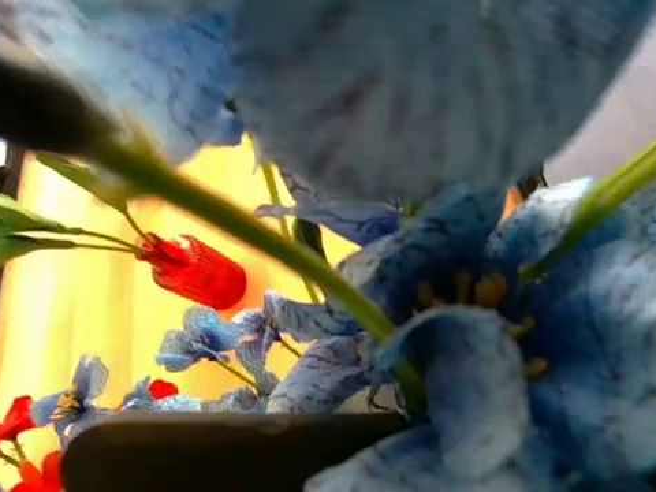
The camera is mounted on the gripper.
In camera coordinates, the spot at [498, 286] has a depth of 0.080 m.
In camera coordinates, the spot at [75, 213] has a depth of 0.668 m.
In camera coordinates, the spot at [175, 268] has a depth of 0.441 m.
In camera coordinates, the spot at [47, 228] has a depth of 0.316 m.
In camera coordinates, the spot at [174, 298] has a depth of 0.544 m.
